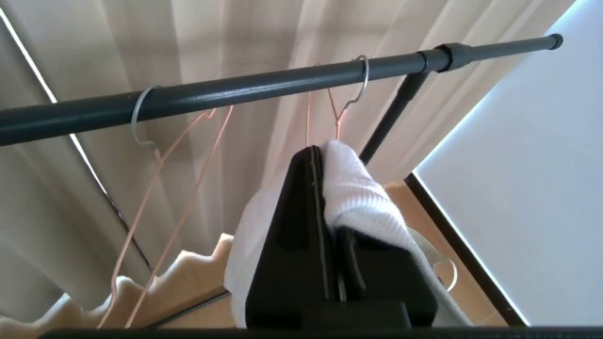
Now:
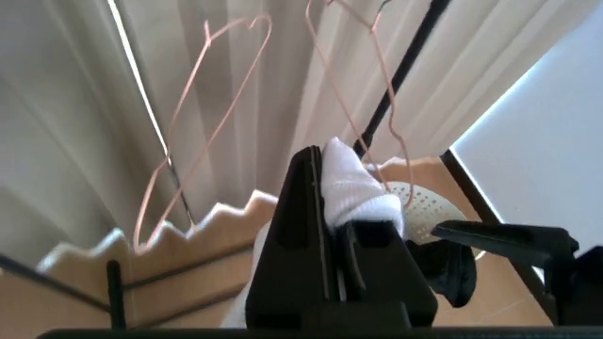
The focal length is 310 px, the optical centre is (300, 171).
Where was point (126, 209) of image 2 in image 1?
[75, 273]
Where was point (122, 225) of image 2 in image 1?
[70, 290]
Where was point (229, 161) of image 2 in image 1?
[192, 212]
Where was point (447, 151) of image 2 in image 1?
[410, 174]
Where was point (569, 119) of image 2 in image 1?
[519, 147]
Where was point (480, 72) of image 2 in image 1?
[438, 106]
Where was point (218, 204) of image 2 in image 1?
[182, 252]
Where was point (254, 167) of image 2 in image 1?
[220, 211]
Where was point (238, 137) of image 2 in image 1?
[202, 191]
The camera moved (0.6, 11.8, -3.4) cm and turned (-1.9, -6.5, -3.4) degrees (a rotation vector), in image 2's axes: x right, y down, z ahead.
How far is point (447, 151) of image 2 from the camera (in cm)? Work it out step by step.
Match in image 1: (410, 174)
Lens distortion: small
With the camera's turn undone = (410, 174) rotated by (1.9, 6.5, 3.4) degrees = (451, 172)
Shift in y = 172 - 151 = 21 px
Pixels from centre = 172 - 171 = 1 px
Depth = (focal length * move down - pixels from centre * move ahead) / shift = (310 * 11.8 - 1 * (-3.4)) / 21 = (3658 - (-3.4)) / 21 = 3661.4 / 21 = 174.4 cm
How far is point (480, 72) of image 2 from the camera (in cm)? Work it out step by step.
Match in image 1: (438, 106)
Lens distortion: small
With the camera's turn undone = (438, 106) rotated by (1.9, 6.5, 3.4) degrees = (488, 101)
Shift in y = 101 - 72 = 29 px
Pixels from centre = 101 - 171 = -70 px
Depth = (focal length * move down - pixels from centre * move ahead) / shift = (310 * 11.8 - (-70) * (-3.4)) / 29 = (3658 - 238) / 29 = 3420 / 29 = 117.9 cm
